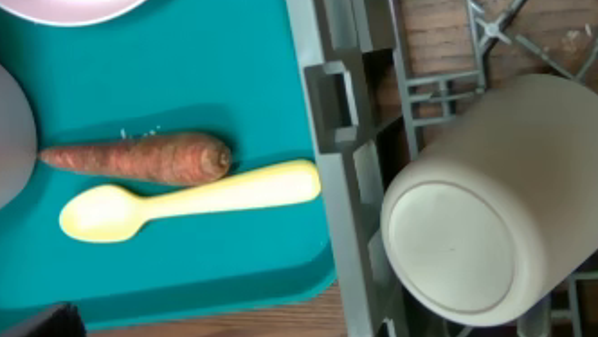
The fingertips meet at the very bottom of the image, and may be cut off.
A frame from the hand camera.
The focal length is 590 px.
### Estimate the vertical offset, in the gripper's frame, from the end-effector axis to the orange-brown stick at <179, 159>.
68 millimetres down

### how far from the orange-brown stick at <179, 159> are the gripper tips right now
roughly 220 millimetres

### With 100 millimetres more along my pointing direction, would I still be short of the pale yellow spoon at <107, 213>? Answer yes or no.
yes

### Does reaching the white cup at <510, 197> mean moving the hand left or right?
right

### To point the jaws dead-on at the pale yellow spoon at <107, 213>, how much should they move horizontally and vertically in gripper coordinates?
145 millimetres to the left, 111 millimetres down

